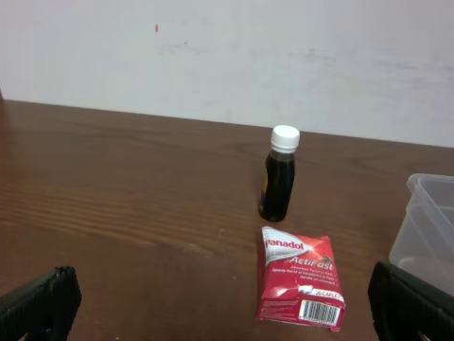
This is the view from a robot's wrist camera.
Would lining up on the bottle mean heading right? (yes/no)
=> Yes
What advance is still needed to bring the fingertips level with the white cap in cm?
=> Roughly 23.7 cm
Robot, how far are your fingertips from the packet in cm?
=> Roughly 18.2 cm
